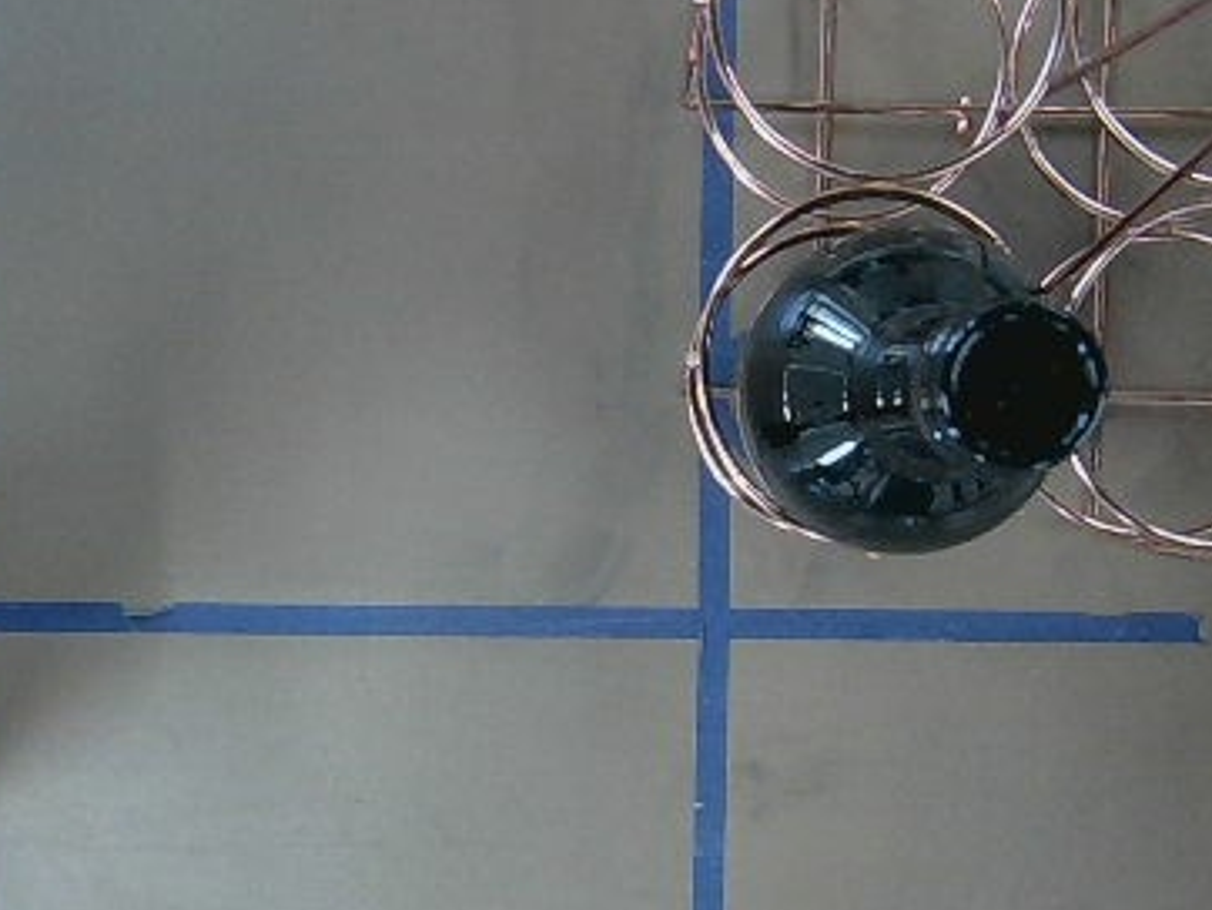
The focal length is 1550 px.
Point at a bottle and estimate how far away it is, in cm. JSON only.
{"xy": [912, 393], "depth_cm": 26.0}
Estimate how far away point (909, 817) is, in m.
0.497
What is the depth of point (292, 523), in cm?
49.7
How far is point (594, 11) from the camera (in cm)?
48.5
